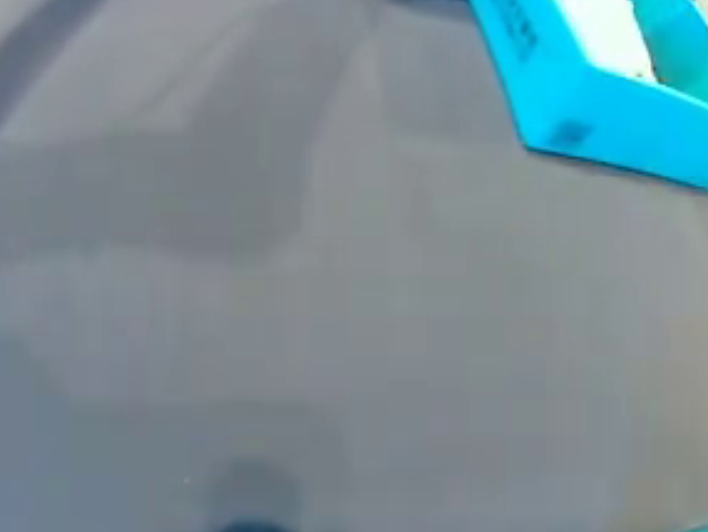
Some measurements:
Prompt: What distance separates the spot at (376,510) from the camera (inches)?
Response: Roughly 14.1in.

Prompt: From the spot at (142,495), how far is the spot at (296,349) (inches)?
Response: Roughly 6.5in.

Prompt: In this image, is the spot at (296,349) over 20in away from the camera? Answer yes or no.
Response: No.

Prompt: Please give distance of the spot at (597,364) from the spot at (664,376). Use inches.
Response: Roughly 3.6in.

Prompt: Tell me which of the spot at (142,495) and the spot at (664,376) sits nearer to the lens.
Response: The spot at (142,495).

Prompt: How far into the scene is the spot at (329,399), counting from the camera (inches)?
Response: Roughly 15.3in.

